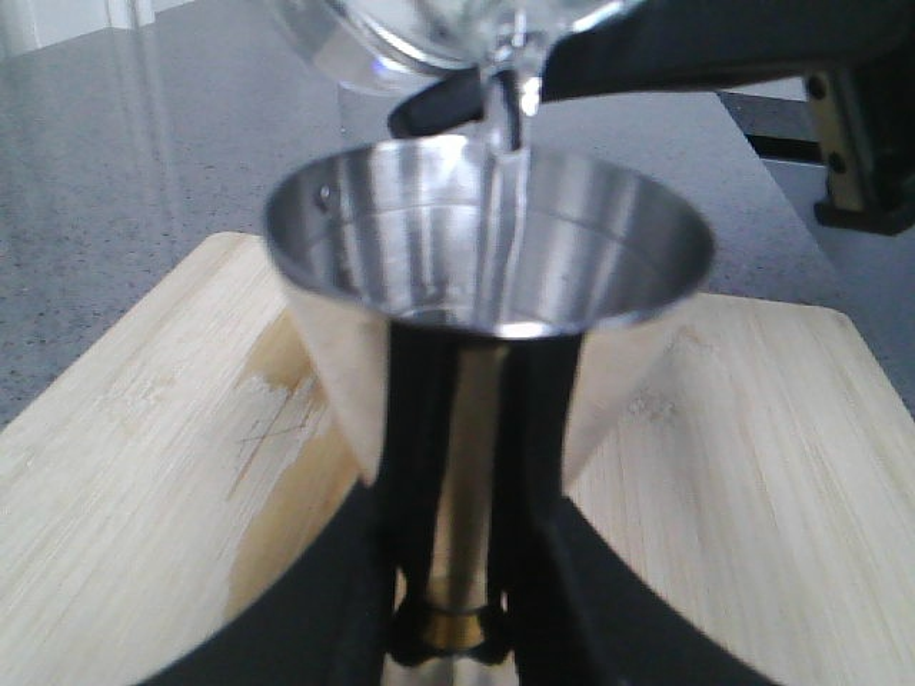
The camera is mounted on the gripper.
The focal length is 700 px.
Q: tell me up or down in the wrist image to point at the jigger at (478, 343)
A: Up.
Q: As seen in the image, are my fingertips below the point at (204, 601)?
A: No.
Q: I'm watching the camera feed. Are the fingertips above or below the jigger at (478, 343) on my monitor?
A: Below.
